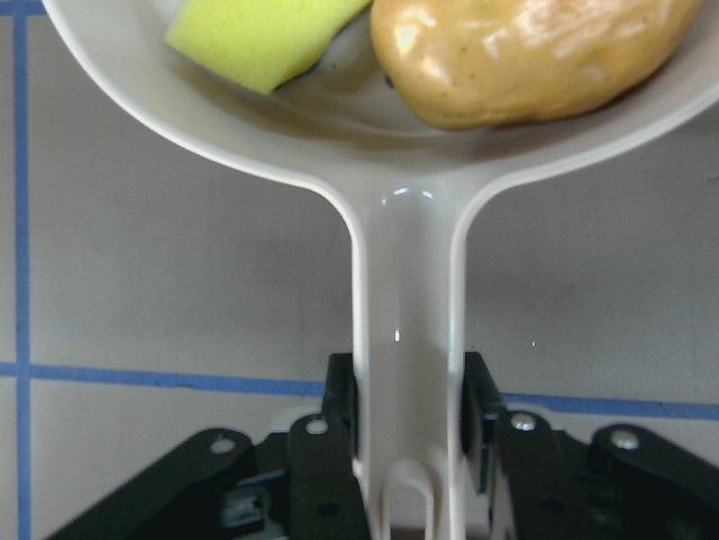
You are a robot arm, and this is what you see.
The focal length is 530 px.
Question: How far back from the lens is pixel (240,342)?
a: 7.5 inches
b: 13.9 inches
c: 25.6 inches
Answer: b

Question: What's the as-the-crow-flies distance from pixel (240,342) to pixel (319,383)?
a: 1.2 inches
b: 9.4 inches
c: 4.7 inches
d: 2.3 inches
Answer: d

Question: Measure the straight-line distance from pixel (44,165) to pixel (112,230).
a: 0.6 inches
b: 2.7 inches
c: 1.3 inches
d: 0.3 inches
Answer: b

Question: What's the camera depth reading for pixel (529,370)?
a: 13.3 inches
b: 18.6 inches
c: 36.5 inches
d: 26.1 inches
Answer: a

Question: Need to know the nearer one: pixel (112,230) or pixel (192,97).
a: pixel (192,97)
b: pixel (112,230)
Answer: a

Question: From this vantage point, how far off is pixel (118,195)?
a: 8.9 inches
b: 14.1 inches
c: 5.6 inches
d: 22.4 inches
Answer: b

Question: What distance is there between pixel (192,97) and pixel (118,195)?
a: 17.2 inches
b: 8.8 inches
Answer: b

